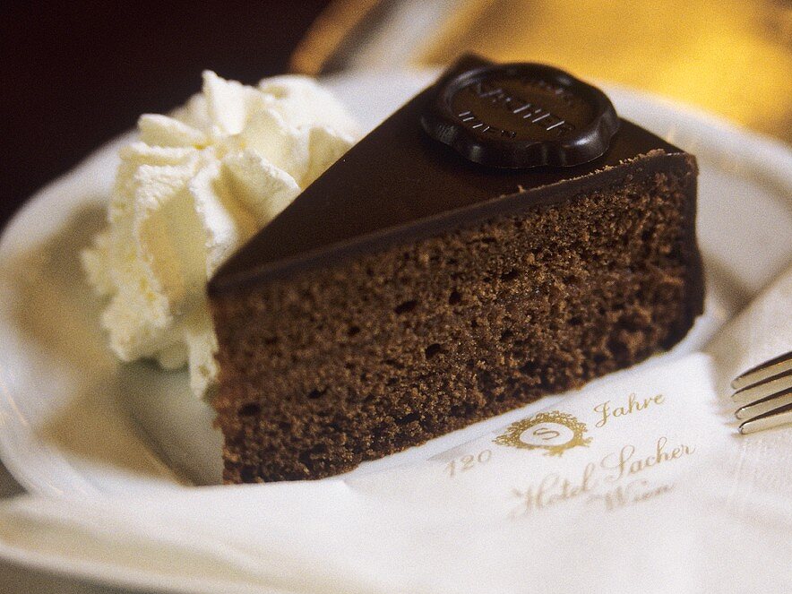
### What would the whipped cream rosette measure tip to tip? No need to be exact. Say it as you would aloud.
Seven centimetres.

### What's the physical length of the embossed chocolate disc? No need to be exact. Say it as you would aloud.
Four centimetres.

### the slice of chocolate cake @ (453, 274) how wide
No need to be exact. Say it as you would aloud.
Six centimetres.

